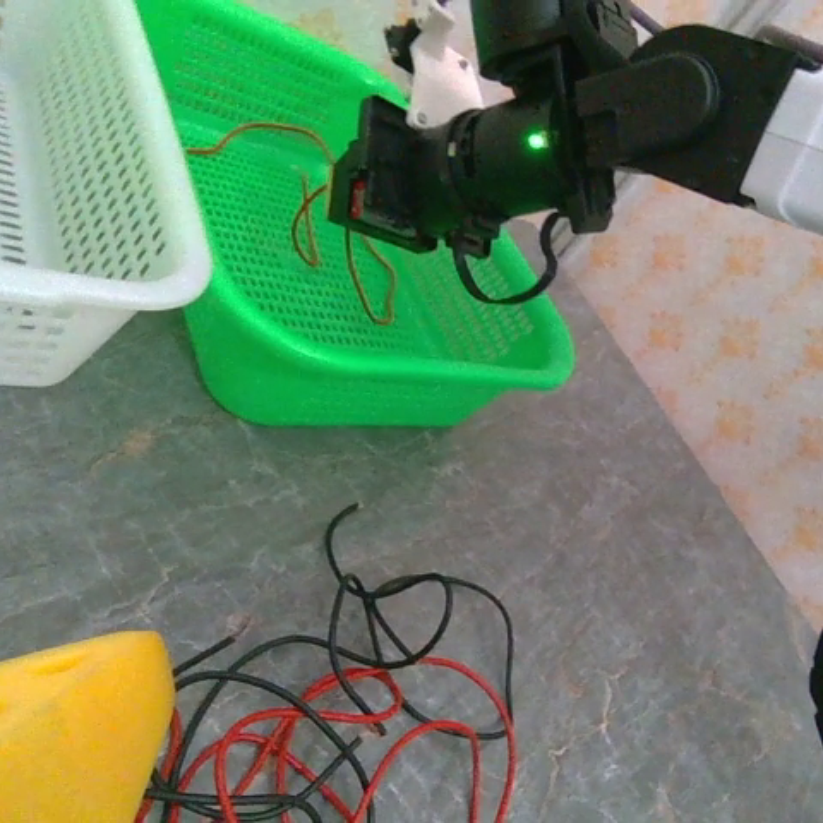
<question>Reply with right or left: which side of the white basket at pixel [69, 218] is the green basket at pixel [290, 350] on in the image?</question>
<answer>right</answer>
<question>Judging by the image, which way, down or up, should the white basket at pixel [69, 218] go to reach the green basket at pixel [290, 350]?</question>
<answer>down</answer>
